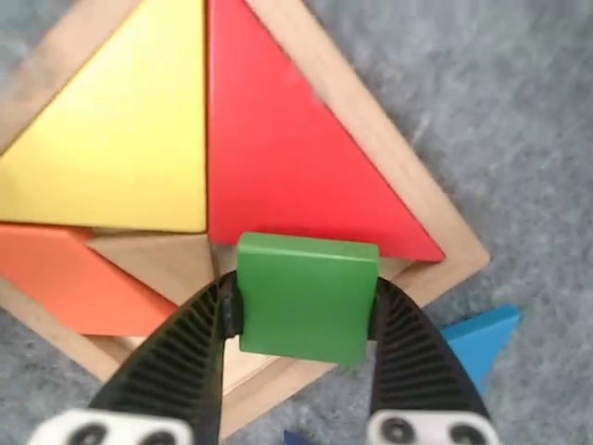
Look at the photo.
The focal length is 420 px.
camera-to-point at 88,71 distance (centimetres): 10.6
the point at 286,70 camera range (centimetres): 10.5
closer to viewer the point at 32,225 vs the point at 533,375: point at 32,225
